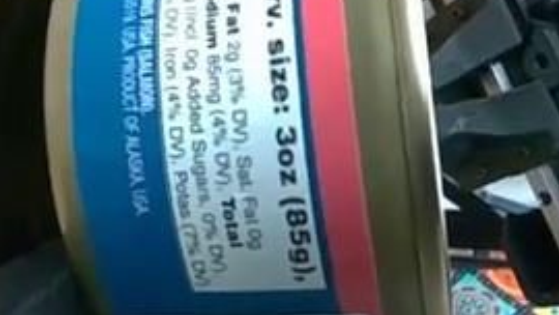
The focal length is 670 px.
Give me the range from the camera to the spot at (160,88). ~7.7 cm
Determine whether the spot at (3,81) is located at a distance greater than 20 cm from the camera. No
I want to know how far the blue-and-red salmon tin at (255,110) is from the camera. ~7.5 cm
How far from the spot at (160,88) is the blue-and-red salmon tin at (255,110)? ~1.2 cm
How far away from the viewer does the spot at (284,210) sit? ~7.6 cm
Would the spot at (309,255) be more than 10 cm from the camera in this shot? No
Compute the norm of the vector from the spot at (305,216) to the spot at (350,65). ~1.8 cm
